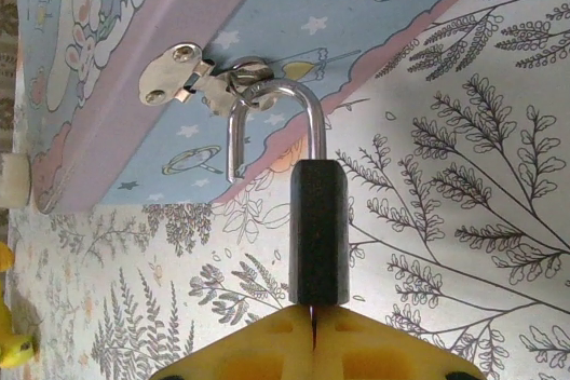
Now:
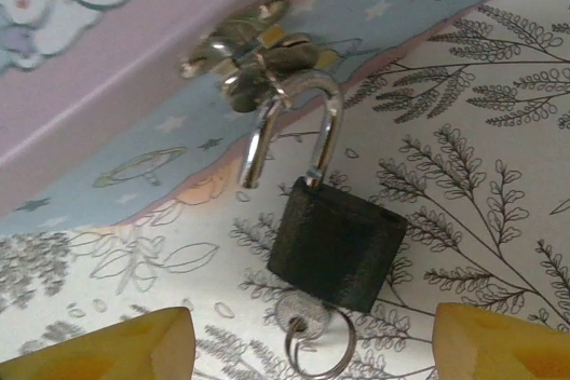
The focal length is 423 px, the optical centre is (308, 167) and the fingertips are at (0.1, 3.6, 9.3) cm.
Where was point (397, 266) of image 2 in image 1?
[431, 223]
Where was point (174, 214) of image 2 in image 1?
[268, 180]
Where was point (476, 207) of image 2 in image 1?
[506, 160]
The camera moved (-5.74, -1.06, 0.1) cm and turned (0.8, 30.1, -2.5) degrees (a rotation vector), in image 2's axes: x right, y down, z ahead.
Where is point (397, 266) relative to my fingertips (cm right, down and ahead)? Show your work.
In image 1: (431, 223)
Lens distortion: small
Corrected for the turn = (431, 223) rotated by (-0.8, -30.1, 2.5) degrees = (201, 229)
Disparity in x = 201 - 397 = -196 px
Pixels from centre = 201 - 308 = -107 px
Depth = (focal length × move right - pixels from centre × move ahead) / disparity = (423 × (-5.74) - (-107) × 0.1) / (-196) = (-2428.02 - (-10.7)) / (-196) = -2417.32 / (-196) = 12.3 cm
Right of the camera = (x - centre x) × depth / focal length = (397 - 308) × 12.3 / 423 = 2.6 cm
Down from the camera = (y - centre y) × depth / focal length = (266 - 167) × 12.3 / 423 = 2.9 cm
Offset = (right, down, depth) - fingertips = (2.6, 2.9, 12.3) - (0.1, 3.6, 9.3) = (2.5, -0.7, 3.0) cm
Between the fingers? no
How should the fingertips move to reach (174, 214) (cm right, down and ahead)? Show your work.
In image 1: (268, 180)
Lens distortion: small
Corrected for the turn = (268, 180) rotated by (-0.8, -30.1, 2.5) degrees = (5, 182)
Disparity in x = 5 - 174 = -169 px
Pixels from centre = 5 - 308 = -303 px
Depth = (focal length × move right - pixels from centre × move ahead) / disparity = (423 × (-5.74) - (-303) × 0.1) / (-169) = (-2428.02 - (-30.3)) / (-169) = -2397.72 / (-169) = 14.2 cm
Right of the camera = (x - centre x) × depth / focal length = (174 - 308) × 14.2 / 423 = -4.5 cm
Down from the camera = (y - centre y) × depth / focal length = (214 - 167) × 14.2 / 423 = 1.6 cm
Offset = (right, down, depth) - fingertips = (-4.5, 1.6, 14.2) - (0.1, 3.6, 9.3) = (-4.6, -2.0, 4.9) cm
Between the fingers? no
